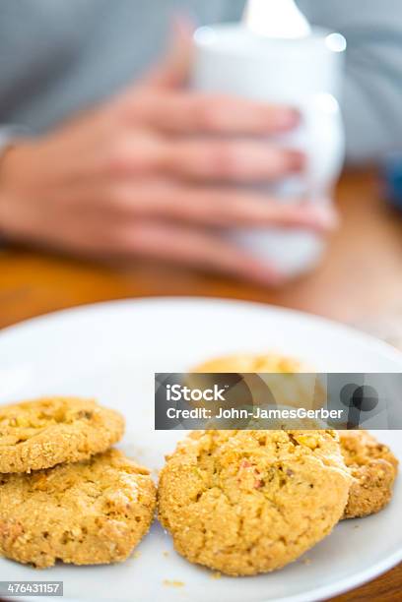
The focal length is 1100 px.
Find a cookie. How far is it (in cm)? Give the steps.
Position in the image: (251, 496)
Edges: (159, 513), (350, 478)
Apparent span = sqrt((350 - 159)^2 + (513 - 478)^2) = 194 px
True span ≈ 6.1 cm
Distance = focal length * true span / apparent span = 1100 * 6.1 / 194 = 34.6 cm
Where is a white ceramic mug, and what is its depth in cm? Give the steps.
Position in the image: (288, 87)
Edges: (266, 37), (313, 266)
Apparent span = sqrt((313 - 266)^2 + (266 - 37)^2) = 234 px
True span ≈ 10.7 cm
Distance = focal length * true span / apparent span = 1100 * 10.7 / 234 = 50.3 cm
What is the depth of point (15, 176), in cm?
59.3
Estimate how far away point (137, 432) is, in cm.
39.1
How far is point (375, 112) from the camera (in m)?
0.716
